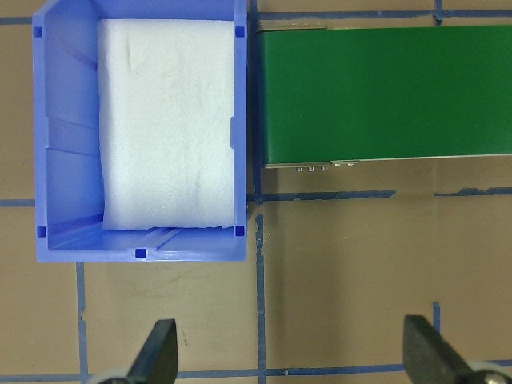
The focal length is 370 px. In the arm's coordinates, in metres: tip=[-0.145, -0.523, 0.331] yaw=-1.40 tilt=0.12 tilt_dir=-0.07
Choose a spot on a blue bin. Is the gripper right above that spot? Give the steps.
Blue bin: at (70, 235)
Where the gripper would land: (262, 238)
Offset right in the image ~ -0.207 m
Offset up in the image ~ 0.018 m
Image right, in the arm's axes = (cos(yaw), sin(yaw)) = (cos(-1.40), sin(-1.40)) = (0.170, -0.985)
Image up, in the arm's axes = (-sin(yaw), cos(yaw)) = (0.985, 0.170)
Move = offset right * image right + offset up * image up = -0.207 * (0.170, -0.985) + 0.018 * (0.985, 0.170) = (-0.017, 0.207) m
Goal = tip + move = (-0.145, -0.523) + (-0.017, 0.207) = (-0.162, -0.316) m
Distance to move = sqrt((-0.017)**2 + 0.207**2) = 0.208 m
Lined up (within 0.02 m)? 0.208 >= 0.02, so no
